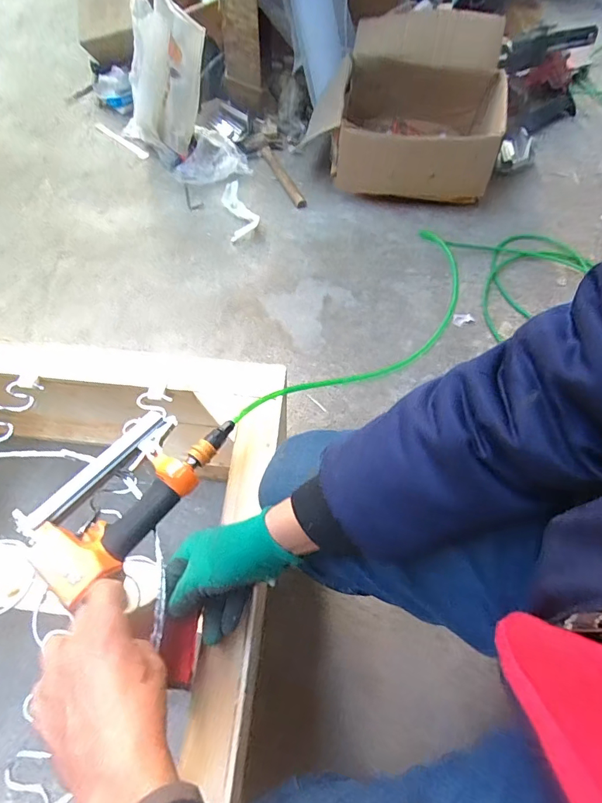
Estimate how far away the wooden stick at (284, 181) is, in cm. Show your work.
Endpoints: (263, 148), (303, 208)
Actual span: about 21.1 cm
Span in pixels = sqrt((303 - 263)^2 + (208 - 148)^2) = 72 px
Focal length: about 440 px
Distance from the camera = focal length * actual span / span in pixels = 440 * 21.1 / 72 = 128.9 cm
